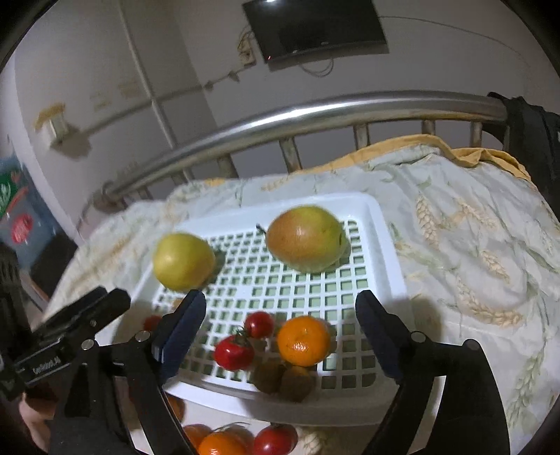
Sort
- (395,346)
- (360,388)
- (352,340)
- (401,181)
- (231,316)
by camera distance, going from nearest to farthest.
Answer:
(395,346) < (360,388) < (352,340) < (231,316) < (401,181)

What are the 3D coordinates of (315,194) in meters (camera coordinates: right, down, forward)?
(0.058, -0.062, 0.331)

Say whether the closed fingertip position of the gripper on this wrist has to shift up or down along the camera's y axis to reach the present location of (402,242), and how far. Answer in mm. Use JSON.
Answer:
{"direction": "up", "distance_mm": 27}

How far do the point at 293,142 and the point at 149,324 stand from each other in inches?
14.76

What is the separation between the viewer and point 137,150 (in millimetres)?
742

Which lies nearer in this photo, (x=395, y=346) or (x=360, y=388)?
(x=395, y=346)

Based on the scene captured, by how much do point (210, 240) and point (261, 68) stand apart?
1.29m

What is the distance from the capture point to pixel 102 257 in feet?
1.20

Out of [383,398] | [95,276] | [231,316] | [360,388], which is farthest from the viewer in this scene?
[95,276]

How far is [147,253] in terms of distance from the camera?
0.36 metres

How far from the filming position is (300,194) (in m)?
0.34

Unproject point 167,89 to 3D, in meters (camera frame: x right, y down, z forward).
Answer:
(-0.614, -0.799, 0.874)

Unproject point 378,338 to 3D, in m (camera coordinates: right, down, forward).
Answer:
(0.043, 0.045, 0.078)

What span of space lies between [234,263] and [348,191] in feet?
0.64

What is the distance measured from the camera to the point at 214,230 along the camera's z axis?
0.33 meters

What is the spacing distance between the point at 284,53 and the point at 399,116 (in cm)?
105.4

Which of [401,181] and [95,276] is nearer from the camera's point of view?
[401,181]

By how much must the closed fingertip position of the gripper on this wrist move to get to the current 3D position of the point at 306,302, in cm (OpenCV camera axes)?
(2.6, 3.0, 7.0)

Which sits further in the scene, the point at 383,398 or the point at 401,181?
the point at 401,181

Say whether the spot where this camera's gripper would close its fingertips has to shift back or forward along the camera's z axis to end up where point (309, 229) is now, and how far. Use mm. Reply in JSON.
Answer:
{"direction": "forward", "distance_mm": 58}

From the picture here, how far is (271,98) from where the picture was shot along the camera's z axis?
1.20 metres

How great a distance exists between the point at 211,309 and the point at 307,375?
13.5 cm

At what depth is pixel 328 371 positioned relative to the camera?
0.14 metres

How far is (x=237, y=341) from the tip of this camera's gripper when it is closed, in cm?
6.4

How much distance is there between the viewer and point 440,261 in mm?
175

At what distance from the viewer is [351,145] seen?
1.26 metres

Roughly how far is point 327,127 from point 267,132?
10.7 cm
